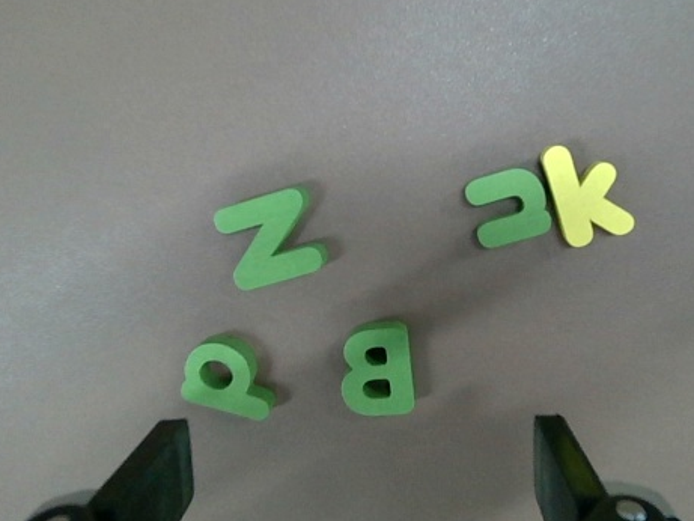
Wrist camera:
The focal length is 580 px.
Q: Depth of the small green letter seen at (x=377, y=384) from the viewer (mm)?
A: 205 millimetres
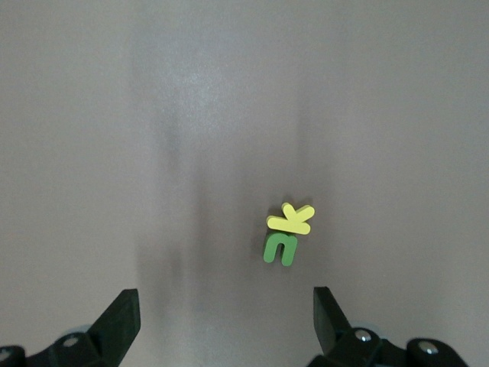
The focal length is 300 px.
Q: Depth of the small green letter from the viewer (mm)?
A: 223 millimetres
